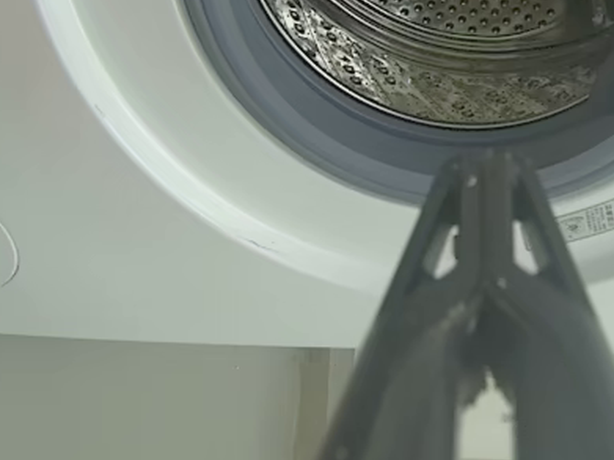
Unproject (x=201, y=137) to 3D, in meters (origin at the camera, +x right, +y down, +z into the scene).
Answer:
(-0.071, -0.064, 0.558)

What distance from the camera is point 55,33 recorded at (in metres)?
0.509

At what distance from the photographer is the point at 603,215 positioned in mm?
527

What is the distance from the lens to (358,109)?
56.2cm

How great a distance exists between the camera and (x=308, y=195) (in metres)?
0.575

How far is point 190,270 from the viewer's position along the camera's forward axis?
0.623 m

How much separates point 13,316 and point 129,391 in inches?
18.15

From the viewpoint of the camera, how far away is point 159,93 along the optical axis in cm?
54.1

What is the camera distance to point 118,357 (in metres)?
1.103

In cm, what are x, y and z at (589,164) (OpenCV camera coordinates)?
(18.9, -4.3, 50.3)

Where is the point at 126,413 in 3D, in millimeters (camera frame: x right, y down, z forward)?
(-230, 238, 1142)

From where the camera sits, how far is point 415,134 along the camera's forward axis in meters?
0.562

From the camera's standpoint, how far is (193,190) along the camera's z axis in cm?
58.1
